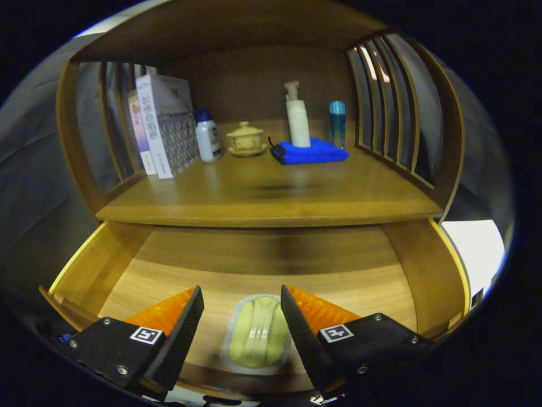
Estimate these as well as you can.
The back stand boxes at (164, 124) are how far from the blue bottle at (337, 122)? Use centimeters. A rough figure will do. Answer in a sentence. The vector from the blue bottle at (337, 122) to the back stand boxes at (164, 124) has a length of 35 cm.
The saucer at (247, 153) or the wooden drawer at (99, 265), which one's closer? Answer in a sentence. Of the two, the wooden drawer at (99, 265) and the saucer at (247, 153), the one nearest the camera is the wooden drawer.
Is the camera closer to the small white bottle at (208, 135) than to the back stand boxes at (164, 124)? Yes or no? no
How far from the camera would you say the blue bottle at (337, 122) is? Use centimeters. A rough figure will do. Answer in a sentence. The estimated depth of the blue bottle at (337, 122) from the camera is 35 cm.
